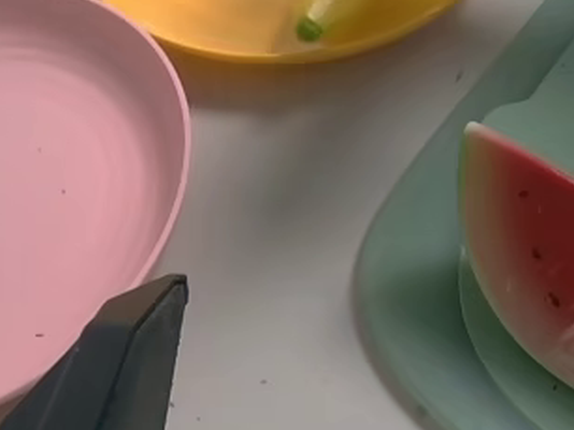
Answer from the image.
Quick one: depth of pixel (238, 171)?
By my estimate, pixel (238, 171) is 286 millimeters from the camera.
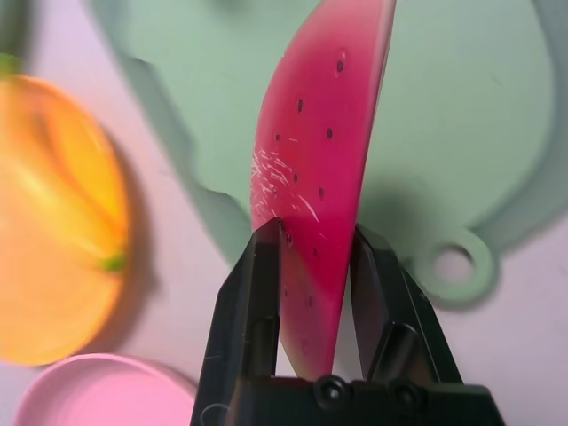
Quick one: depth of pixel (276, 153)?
By my estimate, pixel (276, 153) is 125 millimeters from the camera.
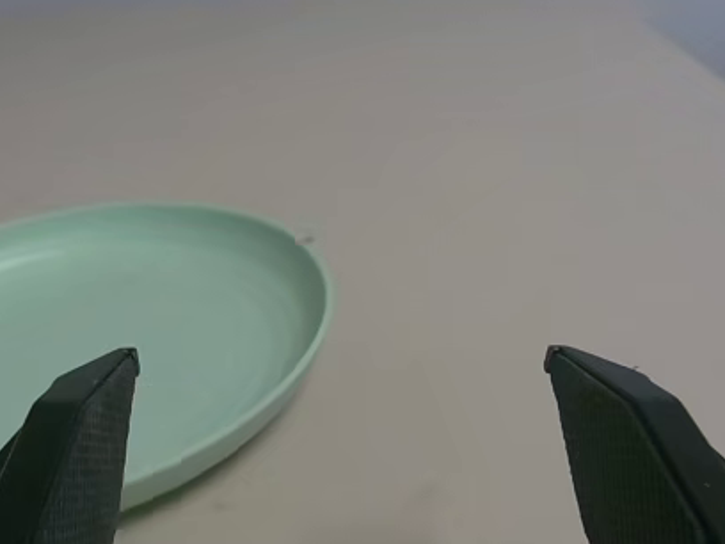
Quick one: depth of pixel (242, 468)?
By my estimate, pixel (242, 468) is 199 millimeters from the camera.
